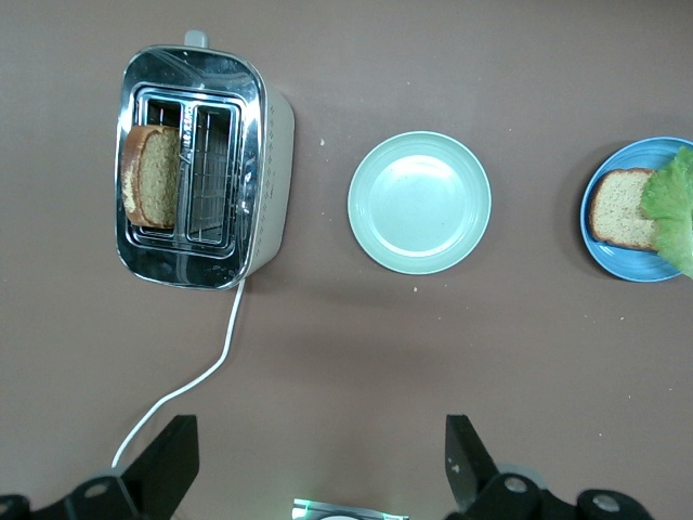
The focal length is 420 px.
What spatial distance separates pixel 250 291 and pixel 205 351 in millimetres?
126

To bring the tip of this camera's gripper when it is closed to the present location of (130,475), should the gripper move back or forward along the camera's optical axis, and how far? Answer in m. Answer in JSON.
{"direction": "back", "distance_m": 0.049}

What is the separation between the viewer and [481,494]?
0.103m

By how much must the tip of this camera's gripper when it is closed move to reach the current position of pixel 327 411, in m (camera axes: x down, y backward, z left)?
(0.174, -0.511, 0.026)

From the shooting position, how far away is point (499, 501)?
98 millimetres

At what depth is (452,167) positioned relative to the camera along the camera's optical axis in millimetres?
586

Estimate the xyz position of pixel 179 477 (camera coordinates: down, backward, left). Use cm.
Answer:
(6.9, -13.4, 5.5)

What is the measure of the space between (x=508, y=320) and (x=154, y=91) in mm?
550

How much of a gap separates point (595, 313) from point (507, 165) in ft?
0.855

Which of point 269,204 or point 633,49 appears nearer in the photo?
point 269,204

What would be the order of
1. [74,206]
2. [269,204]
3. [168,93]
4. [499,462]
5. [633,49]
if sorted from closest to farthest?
[168,93] < [269,204] < [633,49] < [74,206] < [499,462]

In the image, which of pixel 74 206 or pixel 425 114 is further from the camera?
pixel 74 206

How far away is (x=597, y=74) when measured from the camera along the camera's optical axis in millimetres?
564

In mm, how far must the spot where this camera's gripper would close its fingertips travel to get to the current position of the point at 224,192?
327

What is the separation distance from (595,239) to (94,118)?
74.2cm

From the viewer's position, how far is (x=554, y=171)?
59.0 centimetres

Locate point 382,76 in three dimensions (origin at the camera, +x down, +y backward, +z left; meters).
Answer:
(-0.260, -0.577, -0.045)

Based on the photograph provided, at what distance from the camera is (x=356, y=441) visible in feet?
2.239

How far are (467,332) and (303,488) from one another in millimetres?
381

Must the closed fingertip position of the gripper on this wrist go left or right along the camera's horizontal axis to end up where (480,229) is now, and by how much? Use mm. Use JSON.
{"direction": "right", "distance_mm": 193}

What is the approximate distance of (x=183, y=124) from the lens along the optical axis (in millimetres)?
424

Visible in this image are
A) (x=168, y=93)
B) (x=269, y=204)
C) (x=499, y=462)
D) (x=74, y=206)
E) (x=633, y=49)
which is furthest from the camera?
(x=499, y=462)

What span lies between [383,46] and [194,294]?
1.495 ft

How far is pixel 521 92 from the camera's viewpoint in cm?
57.3

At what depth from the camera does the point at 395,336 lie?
0.646 m

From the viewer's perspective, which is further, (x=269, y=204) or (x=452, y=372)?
(x=452, y=372)

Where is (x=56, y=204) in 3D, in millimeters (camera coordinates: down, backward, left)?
(-92, -634, 447)
